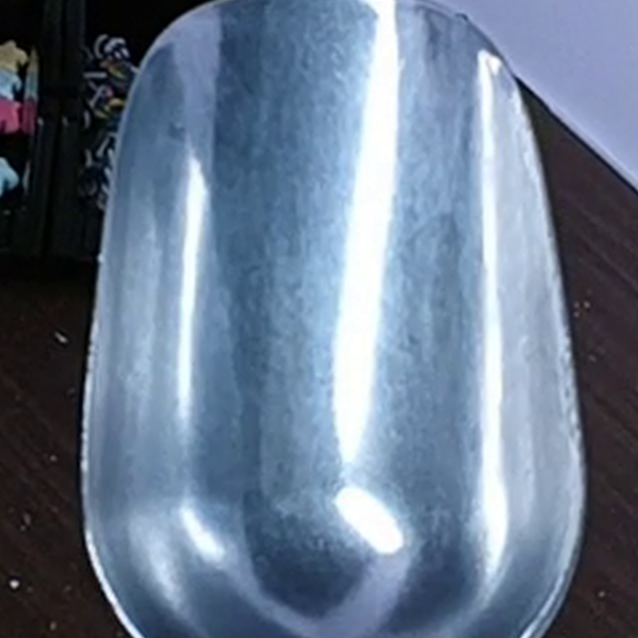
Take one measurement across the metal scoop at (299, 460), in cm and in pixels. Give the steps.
Actual size ≈ 5.9 cm
Opposite edges: (84, 460), (580, 460)
Apparent size = 580 - 84 = 496 px
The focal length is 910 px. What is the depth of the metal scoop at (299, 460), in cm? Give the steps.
Distance = focal length * actual size / apparent size = 910 * 5.9 / 496 = 10.8 cm
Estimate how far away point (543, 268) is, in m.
0.118
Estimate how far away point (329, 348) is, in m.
0.117
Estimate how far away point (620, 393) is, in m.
0.497
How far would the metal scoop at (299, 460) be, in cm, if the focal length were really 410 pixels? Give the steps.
Distance = focal length * actual size / apparent size = 410 * 5.9 / 496 = 4.9 cm
